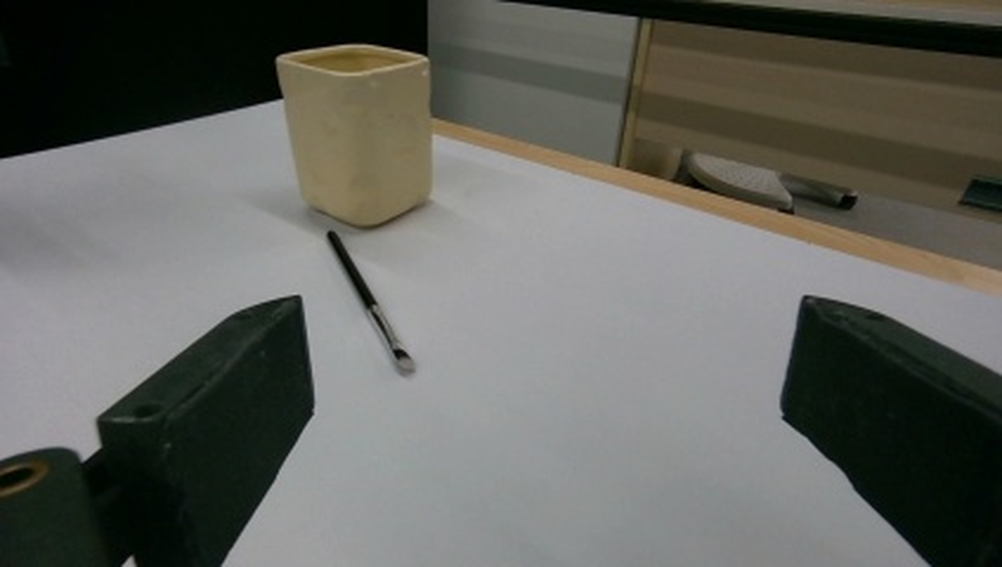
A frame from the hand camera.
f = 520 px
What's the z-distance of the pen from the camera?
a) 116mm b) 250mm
b) 250mm
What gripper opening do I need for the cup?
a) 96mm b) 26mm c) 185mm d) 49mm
a) 96mm
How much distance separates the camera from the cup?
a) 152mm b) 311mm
b) 311mm
